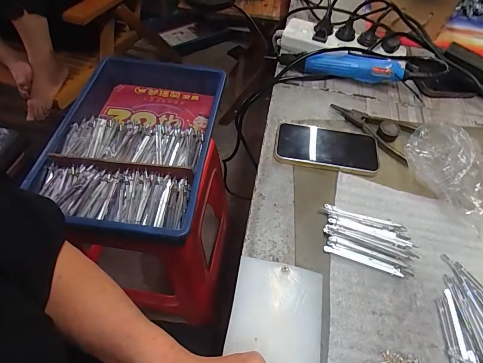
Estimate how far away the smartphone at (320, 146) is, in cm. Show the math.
Edge pixels: (275, 140), (378, 156)
Actual span parallel to the image plane ≈ 15.4 cm
Span in the image = √((378 − 275)² + (156 − 140)²) = 104 px
Focal length ≈ 320 px
Distance = focal length × actual span / span in the image = 320 × 15.4 / 104 = 47.4 cm
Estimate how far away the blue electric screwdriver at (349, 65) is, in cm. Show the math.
Edge pixels: (280, 56), (404, 75)
Actual span parallel to the image plane ≈ 22.0 cm
Span in the image = √((404 − 280)² + (75 − 56)²) = 125 px
Distance = focal length × actual span / span in the image = 320 × 22.0 / 125 = 56.3 cm
